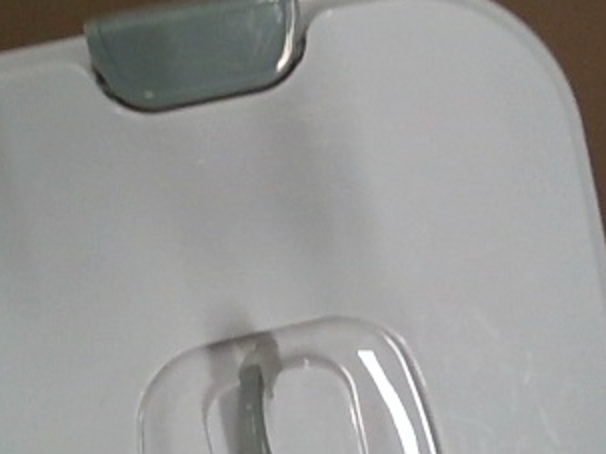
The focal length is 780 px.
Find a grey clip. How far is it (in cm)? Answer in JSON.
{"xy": [231, 45], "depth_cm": 22.8}
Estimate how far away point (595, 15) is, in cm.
40.1
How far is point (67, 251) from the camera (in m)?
0.230
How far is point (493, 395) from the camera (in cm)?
24.8
